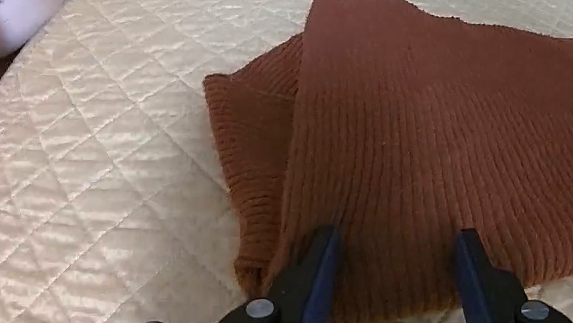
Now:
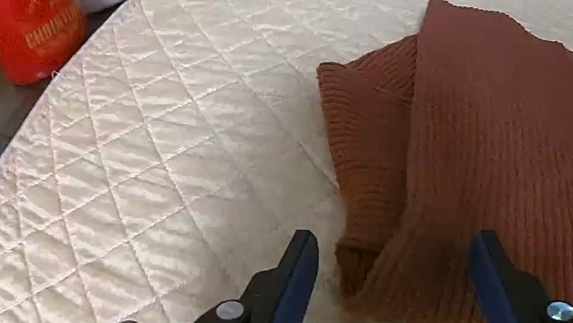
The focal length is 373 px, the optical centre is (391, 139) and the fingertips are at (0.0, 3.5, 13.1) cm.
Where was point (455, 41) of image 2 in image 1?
[341, 32]
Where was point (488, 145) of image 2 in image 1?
[377, 133]
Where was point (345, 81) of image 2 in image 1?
[228, 91]
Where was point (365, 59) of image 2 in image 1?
[252, 65]
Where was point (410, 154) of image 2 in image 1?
[291, 157]
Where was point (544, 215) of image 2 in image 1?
[446, 196]
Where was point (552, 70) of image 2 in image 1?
[449, 46]
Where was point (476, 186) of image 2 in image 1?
[365, 179]
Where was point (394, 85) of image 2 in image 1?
[282, 88]
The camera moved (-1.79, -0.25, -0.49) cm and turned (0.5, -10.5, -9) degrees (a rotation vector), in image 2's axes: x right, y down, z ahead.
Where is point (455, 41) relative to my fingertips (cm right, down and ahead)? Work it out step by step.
Same point in image 1: (341, 32)
Lens distortion: too large to triangulate
Depth by eye ~ 20.8 cm
Right of the camera ~ 3.7 cm
Down from the camera ~ -5.6 cm
Offset = (right, down, depth) - fingertips = (3.7, -5.6, 20.8) - (0.0, 3.5, 13.1) = (3.7, -9.1, 7.7) cm
Between the fingers? no
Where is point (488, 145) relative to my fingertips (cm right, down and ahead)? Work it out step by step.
Same point in image 1: (377, 133)
Lens distortion: small
Without the rotation = (377, 133) rotated by (-0.5, 10.5, 9) degrees = (446, 139)
Shift in x = 446 - 488 = -42 px
Pixels from centre = 446 - 391 = 55 px
Depth = (focal length * move right - pixels from centre * move ahead) / shift = (373 * (-1.79) - 55 * (-0.49)) / (-42) = (-667.67 - (-26.95)) / (-42) = -640.72 / (-42) = 15.3 cm
Right of the camera = (x - centre x) * depth / focal length = (488 - 391) * 15.3 / 373 = 4.0 cm
Down from the camera = (y - centre y) * depth / focal length = (145 - 139) * 15.3 / 373 = 0.2 cm
Offset = (right, down, depth) - fingertips = (4.0, 0.2, 15.3) - (0.0, 3.5, 13.1) = (4.0, -3.3, 2.2) cm
Between the fingers? no
